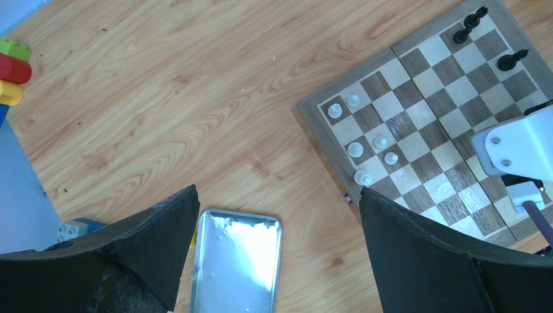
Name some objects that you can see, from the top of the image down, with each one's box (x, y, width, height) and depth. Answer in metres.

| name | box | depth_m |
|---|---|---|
| wooden chessboard | [298, 0, 255, 246] | 0.360 |
| black chess piece | [464, 7, 24, 21] | 0.345 |
| black chess piece | [453, 27, 19, 17] | 0.349 |
| black chess piece | [497, 50, 32, 21] | 0.339 |
| white chess piece | [348, 95, 13, 13] | 0.365 |
| white chess piece | [328, 103, 14, 16] | 0.351 |
| white chess piece | [374, 136, 14, 13] | 0.361 |
| white chess piece | [348, 142, 16, 16] | 0.361 |
| white chess piece | [384, 152, 14, 13] | 0.358 |
| white chess piece | [354, 170, 18, 16] | 0.359 |
| silver metal tray | [190, 209, 92, 104] | 0.406 |

